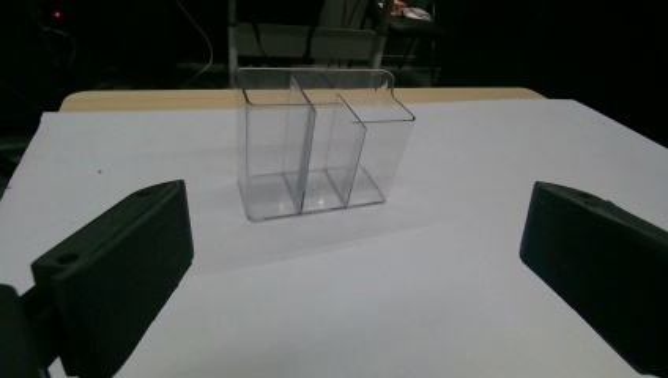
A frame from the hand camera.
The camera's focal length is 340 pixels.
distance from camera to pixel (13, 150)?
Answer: 46.7 inches
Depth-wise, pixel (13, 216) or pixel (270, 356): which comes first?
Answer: pixel (270, 356)
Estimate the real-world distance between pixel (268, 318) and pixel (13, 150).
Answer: 57.9 inches
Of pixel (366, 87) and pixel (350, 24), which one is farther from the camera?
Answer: pixel (350, 24)
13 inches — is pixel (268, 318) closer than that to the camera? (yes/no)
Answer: yes
